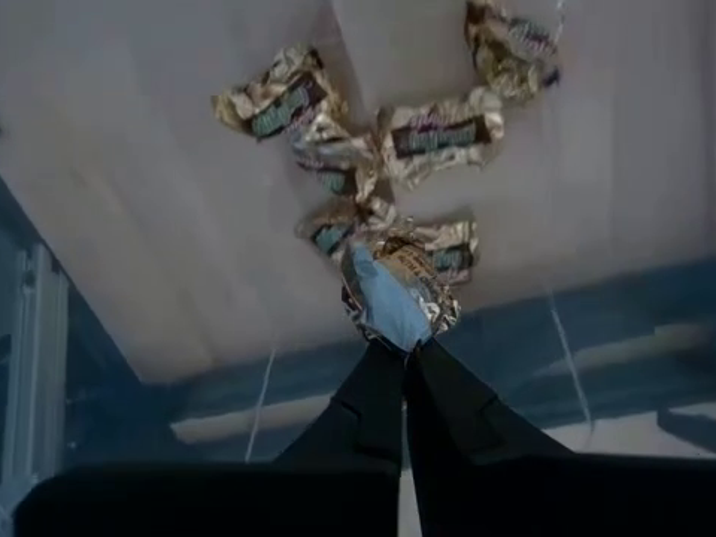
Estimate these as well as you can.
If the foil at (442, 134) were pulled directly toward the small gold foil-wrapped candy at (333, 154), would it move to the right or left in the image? Left.
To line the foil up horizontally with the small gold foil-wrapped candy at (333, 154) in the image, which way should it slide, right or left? Left.
